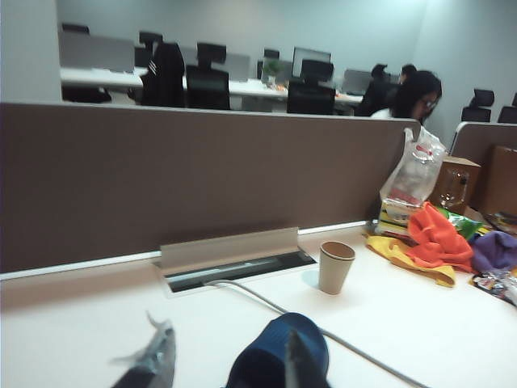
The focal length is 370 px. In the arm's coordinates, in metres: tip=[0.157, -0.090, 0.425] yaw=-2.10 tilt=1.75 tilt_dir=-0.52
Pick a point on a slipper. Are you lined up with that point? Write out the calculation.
Slipper: pixel (271, 343)
Spot straight below the gripper: below the image
Offset right in the image ≈ 0.040 m
Offset up in the image ≈ 0.335 m
Image right, in the arm's axes = (cos(yaw), sin(yaw)) = (cos(-2.10), sin(-2.10)) = (-0.505, -0.863)
Image up, in the arm's axes = (-sin(yaw), cos(yaw)) = (0.863, -0.505)
Move = offset right · image right + offset up · image up = 0.040 · (-0.505, -0.863) + 0.335 · (0.863, -0.505) = (0.269, -0.204) m
Goal = tip + move = (0.157, -0.090) + (0.269, -0.204) = (0.426, -0.294) m
Distance to move = √(0.269² + (-0.204)²) = 0.338 m
Lined up (within 0.02 m)? 0.338 ≥ 0.02, so no
